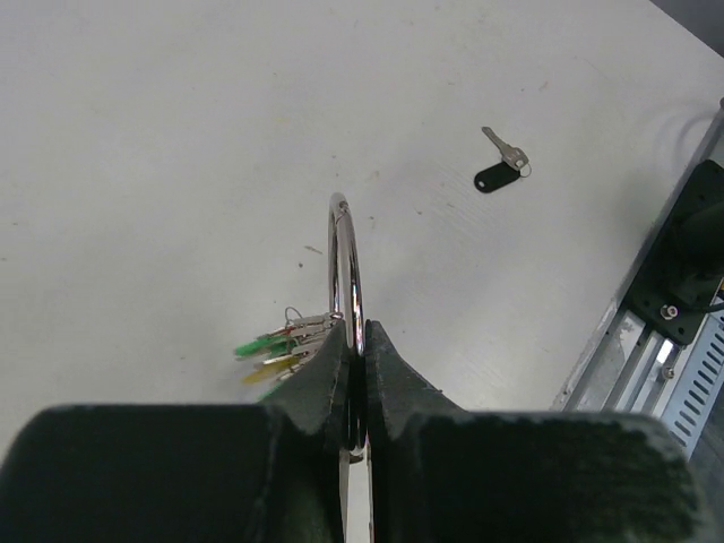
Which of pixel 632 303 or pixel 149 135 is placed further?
pixel 632 303

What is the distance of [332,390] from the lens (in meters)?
0.087

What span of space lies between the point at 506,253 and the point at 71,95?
0.382 meters

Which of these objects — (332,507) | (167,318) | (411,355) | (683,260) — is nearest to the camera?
(332,507)

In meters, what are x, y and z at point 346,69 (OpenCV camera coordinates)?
(-0.014, -0.189, 0.405)

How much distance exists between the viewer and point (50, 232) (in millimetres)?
323

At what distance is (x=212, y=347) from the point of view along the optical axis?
324 mm

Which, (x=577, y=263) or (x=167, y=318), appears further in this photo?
(x=577, y=263)

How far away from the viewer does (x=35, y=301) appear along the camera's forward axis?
310 mm

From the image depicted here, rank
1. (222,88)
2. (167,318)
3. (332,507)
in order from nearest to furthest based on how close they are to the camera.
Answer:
(332,507) < (167,318) < (222,88)

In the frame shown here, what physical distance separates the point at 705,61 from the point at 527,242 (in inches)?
13.15

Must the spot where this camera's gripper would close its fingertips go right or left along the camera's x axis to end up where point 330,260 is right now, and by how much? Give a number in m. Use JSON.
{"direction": "left", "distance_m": 0.025}

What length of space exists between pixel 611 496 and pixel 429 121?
16.21 inches

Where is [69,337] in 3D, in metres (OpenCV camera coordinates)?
(-0.206, 0.043, 0.308)

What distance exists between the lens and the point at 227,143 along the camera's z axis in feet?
1.202

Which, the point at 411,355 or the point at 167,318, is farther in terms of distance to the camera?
the point at 411,355

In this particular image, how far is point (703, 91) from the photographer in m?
0.483

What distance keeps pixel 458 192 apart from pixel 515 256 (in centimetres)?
7.5

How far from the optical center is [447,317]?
0.364m

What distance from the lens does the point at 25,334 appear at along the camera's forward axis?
304 millimetres

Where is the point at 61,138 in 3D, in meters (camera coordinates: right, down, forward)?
(-0.235, -0.107, 0.342)

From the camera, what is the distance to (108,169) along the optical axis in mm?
343

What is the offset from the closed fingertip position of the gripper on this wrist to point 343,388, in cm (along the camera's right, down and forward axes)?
(-0.4, 0.5, -5.9)

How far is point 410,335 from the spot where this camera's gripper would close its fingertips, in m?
0.210

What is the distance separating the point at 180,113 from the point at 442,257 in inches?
9.81

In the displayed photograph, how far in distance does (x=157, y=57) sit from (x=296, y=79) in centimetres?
11.8

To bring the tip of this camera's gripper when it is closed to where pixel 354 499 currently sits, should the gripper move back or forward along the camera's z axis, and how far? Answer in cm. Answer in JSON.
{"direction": "back", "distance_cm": 4.3}
